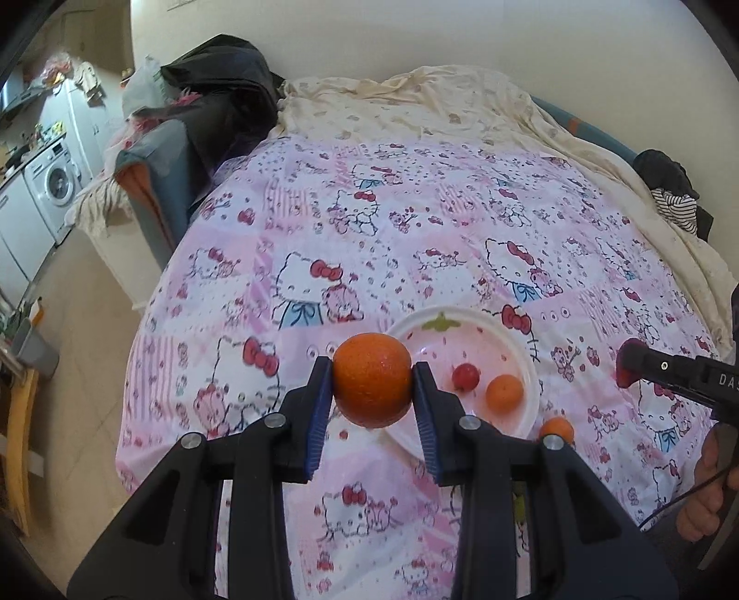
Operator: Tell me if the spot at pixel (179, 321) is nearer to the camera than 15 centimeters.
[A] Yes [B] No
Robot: [B]
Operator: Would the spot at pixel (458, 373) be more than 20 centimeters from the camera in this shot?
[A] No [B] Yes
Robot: [B]
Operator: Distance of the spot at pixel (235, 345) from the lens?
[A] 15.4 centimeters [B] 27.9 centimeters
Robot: [B]
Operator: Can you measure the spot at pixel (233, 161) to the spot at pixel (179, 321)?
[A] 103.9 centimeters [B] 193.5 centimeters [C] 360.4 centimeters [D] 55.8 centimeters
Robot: [D]
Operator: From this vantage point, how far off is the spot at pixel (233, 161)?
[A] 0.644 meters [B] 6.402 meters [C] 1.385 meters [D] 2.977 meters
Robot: [A]
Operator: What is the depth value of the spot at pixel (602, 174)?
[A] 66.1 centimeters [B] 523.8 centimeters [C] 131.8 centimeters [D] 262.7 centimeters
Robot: [A]
